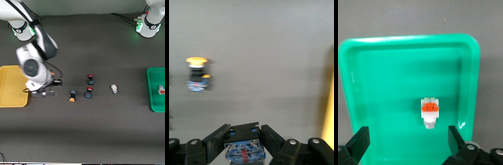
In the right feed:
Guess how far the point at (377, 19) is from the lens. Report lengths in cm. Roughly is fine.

25 centimeters.

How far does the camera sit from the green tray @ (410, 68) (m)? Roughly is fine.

0.28 meters.

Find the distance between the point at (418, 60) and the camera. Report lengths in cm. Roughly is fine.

28 centimeters.

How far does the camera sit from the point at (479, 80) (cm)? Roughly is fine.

29 centimeters.

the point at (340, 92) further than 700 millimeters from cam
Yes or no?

No.

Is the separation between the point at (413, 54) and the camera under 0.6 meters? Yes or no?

Yes.

